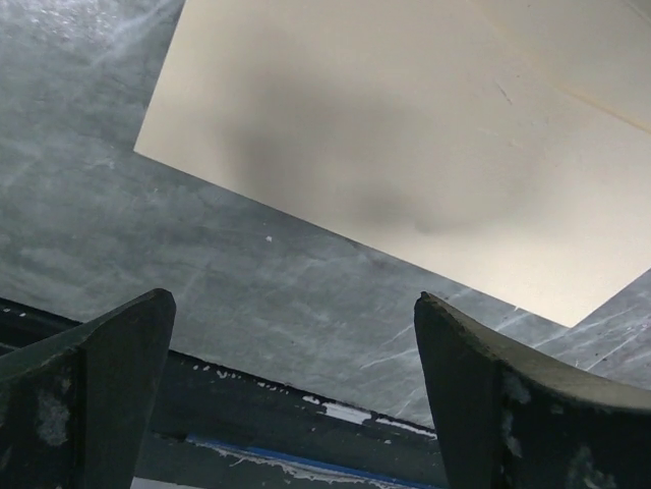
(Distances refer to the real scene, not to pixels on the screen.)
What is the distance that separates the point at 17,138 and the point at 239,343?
124 millimetres

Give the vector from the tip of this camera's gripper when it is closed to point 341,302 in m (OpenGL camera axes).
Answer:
(0.018, -0.008, -0.050)

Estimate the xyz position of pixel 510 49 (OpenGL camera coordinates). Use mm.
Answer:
(57, 60, -137)

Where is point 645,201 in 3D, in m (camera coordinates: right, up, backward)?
(0.130, 0.018, -0.181)

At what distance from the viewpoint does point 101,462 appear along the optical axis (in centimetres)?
9.6

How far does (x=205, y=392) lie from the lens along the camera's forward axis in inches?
8.97

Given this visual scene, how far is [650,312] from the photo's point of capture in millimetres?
229

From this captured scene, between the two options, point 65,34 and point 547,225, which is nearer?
point 65,34

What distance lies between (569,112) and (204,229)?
0.446ft

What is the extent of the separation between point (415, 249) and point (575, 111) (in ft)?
0.245

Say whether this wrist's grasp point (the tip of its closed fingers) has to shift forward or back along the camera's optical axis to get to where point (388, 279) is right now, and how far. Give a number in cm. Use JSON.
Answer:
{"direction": "forward", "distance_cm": 4.4}

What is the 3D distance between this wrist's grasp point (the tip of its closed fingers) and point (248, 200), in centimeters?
4.0

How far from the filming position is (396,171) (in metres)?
0.160

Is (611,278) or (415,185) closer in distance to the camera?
(415,185)

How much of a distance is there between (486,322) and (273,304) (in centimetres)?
10.7

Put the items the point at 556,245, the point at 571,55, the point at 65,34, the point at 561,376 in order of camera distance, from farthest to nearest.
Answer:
the point at 556,245 → the point at 571,55 → the point at 65,34 → the point at 561,376

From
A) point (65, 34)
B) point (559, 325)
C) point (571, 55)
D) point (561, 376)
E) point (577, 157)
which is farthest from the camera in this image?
point (559, 325)

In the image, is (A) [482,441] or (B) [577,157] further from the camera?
(B) [577,157]

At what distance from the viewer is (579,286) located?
0.687 ft

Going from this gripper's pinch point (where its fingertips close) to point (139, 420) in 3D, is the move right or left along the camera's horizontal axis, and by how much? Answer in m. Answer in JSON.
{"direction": "left", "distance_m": 0.040}

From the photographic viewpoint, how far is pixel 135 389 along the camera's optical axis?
4.52 inches

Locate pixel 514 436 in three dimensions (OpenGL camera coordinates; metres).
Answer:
(0.033, -0.034, -0.078)

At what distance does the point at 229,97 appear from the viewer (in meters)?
0.136

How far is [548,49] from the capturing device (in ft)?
0.455

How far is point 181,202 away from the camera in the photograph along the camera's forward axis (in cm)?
15.7

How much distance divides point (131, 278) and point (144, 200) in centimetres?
4.0

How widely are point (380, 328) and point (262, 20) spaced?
144 mm
